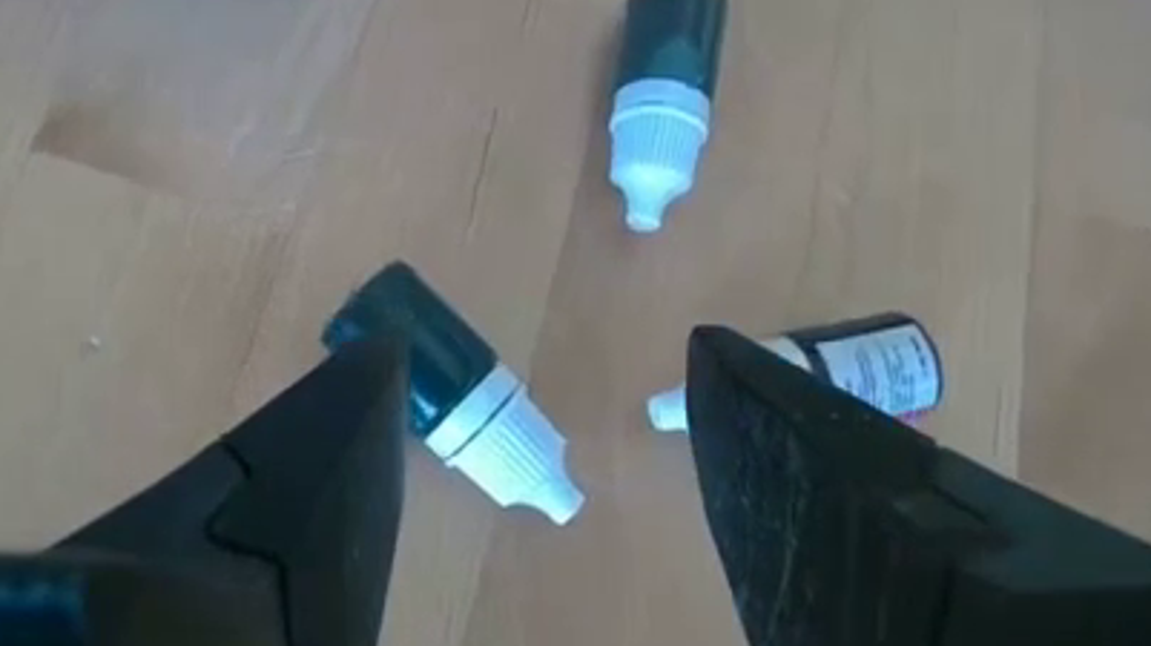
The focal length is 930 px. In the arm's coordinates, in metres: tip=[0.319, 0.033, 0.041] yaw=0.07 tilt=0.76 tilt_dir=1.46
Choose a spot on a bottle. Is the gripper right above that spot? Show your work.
Bottle: pixel (486, 429)
Going straight down, the gripper lands at: (484, 448)
Error right in the image ≈ 0.000 m
Error up in the image ≈ 0.002 m
Image right, in the arm's axes = (cos(yaw), sin(yaw)) = (cos(0.07), sin(0.07)) = (0.998, 0.070)
Image up, in the arm's axes = (-sin(yaw), cos(yaw)) = (-0.070, 0.998)
Move = error right × image right + error up × image up = 0.000 × (0.998, 0.070) + 0.002 × (-0.070, 0.998) = (0.000, 0.002) m
New position = tip + move = (0.319, 0.033) + (0.000, 0.002) = (0.319, 0.035) m
Length of the move = √(0.000² + 0.002²) = 0.002 m
Lined up (within 0.02 m)? 0.002 < 0.02, so yes
